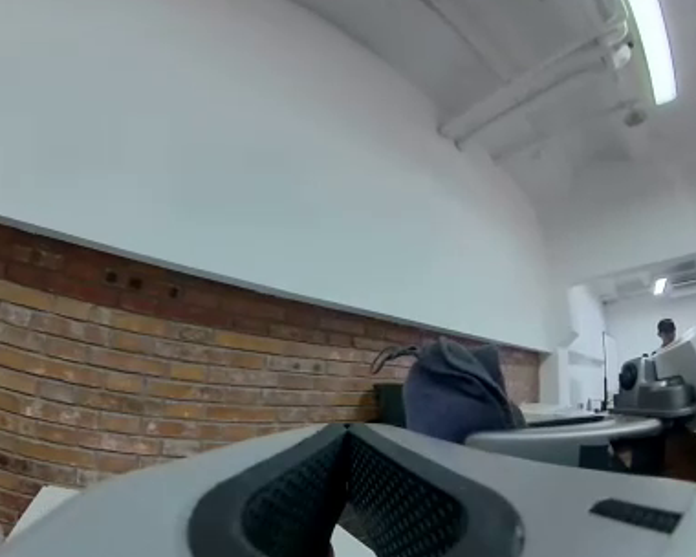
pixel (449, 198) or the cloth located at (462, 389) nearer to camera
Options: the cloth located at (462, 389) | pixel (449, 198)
the cloth located at (462, 389)
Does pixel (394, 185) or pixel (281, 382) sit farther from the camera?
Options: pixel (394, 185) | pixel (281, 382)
pixel (394, 185)
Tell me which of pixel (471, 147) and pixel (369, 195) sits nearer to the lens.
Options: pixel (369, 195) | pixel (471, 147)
pixel (369, 195)
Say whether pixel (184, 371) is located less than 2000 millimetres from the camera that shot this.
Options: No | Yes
Yes
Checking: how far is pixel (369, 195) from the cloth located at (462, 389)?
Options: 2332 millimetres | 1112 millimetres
1112 millimetres
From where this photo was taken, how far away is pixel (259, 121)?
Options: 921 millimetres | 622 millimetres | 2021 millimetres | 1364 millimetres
921 millimetres
